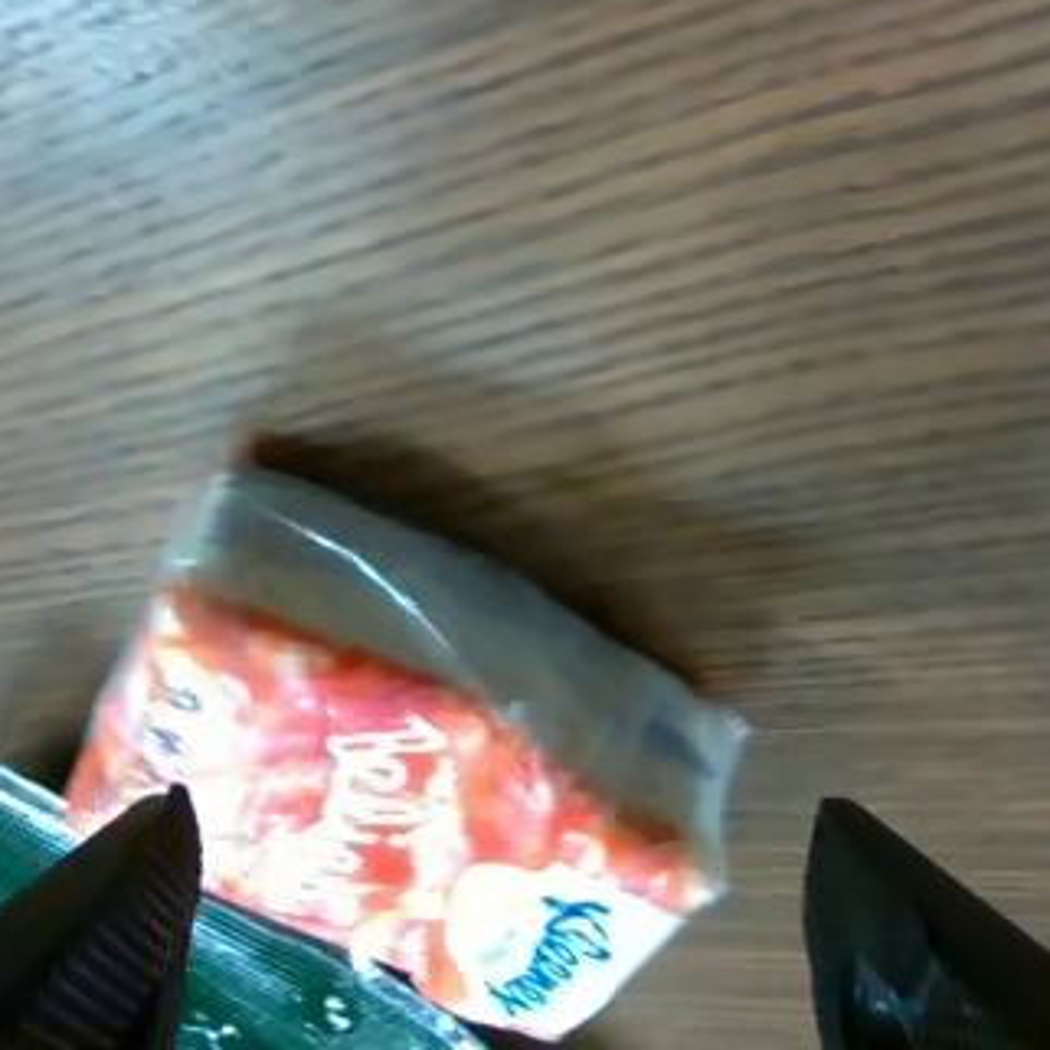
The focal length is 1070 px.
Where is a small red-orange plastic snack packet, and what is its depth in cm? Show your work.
Location: (430, 773)
Endpoints: (140, 621), (708, 905)
Size in the image = sqrt((708 - 140)^2 + (905 - 621)^2) = 635 px
Physical size: about 6.8 cm
Depth = focal length * physical size / size in the image = 1070 * 6.8 / 635 = 11.5 cm
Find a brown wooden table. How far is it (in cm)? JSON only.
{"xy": [839, 168], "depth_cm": 9.6}
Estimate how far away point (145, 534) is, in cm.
14.4
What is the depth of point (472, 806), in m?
0.114
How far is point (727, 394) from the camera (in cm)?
11.2
